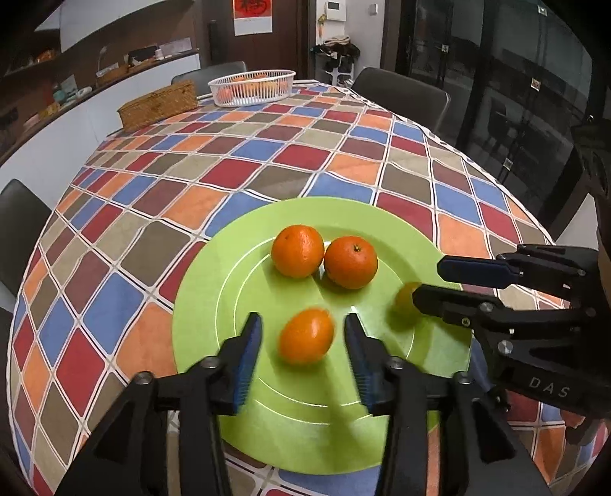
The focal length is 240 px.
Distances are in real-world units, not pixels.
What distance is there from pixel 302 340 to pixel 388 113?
1.902 feet

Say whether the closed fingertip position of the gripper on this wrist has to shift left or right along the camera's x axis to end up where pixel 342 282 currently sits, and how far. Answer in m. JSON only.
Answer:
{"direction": "right", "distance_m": 0.028}

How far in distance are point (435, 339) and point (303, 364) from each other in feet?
0.31

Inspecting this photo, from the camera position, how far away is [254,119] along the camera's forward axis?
43.7cm

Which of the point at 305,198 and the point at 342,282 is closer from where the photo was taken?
the point at 342,282

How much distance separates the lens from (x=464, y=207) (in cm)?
25.9

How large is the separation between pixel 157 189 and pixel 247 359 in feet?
0.99

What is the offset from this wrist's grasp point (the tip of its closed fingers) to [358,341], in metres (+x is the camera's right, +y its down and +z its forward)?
(0.023, -0.001, -0.039)

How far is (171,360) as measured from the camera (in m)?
0.14

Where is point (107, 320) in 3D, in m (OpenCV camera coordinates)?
(-0.185, 0.057, 0.159)

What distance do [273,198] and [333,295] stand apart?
0.445ft

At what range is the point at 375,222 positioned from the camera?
8.13 inches

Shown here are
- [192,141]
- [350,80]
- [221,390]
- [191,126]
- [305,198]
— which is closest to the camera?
[221,390]

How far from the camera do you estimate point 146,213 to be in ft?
0.81

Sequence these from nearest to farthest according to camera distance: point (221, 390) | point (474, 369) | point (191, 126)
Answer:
point (221, 390) < point (474, 369) < point (191, 126)

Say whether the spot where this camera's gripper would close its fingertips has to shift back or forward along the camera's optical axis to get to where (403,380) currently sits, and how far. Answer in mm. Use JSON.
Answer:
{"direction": "back", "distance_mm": 65}

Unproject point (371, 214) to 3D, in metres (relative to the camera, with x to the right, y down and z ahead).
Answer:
(0.064, -0.042, 0.210)

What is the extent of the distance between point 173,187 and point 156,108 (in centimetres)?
48.7

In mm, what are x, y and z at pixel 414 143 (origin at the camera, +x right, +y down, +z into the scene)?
(215, -224, 375)

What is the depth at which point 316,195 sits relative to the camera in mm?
259

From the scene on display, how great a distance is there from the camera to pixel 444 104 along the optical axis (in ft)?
1.26

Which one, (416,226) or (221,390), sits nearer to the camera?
(221,390)

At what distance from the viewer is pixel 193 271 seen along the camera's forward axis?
0.17m

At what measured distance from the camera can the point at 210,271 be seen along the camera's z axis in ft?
0.57

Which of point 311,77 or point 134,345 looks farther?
point 311,77

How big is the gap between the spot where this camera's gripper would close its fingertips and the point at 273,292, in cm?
5.2

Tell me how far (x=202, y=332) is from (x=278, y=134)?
1.158 ft
